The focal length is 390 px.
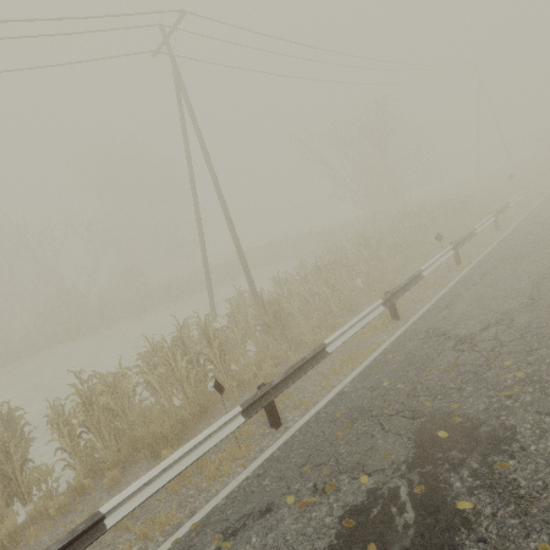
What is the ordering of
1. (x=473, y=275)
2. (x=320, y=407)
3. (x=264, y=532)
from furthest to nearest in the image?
(x=473, y=275) > (x=320, y=407) > (x=264, y=532)

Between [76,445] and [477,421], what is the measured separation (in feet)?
25.0

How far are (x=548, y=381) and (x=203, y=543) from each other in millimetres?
5206

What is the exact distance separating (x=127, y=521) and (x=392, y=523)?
159 inches

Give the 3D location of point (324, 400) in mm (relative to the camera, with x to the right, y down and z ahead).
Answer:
(886, 2347, 7642)

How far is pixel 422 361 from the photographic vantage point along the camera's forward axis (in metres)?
7.90

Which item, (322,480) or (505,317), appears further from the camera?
(505,317)

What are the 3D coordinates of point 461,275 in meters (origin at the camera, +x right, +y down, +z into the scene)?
(5.63, -0.02, 12.74)

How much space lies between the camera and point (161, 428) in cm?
750

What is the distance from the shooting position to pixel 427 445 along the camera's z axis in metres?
5.49

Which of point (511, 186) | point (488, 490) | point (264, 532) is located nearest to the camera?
point (488, 490)

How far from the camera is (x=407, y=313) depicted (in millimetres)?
11277

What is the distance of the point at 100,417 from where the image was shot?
7836 millimetres

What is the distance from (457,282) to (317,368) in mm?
5397

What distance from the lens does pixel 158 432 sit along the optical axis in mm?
7376

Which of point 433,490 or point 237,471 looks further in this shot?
point 237,471

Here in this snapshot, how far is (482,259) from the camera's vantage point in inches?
541

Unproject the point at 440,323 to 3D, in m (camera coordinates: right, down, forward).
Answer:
(3.71, 1.08, 9.46)

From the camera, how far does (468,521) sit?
423 centimetres

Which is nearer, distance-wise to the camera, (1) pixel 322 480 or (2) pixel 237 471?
(1) pixel 322 480
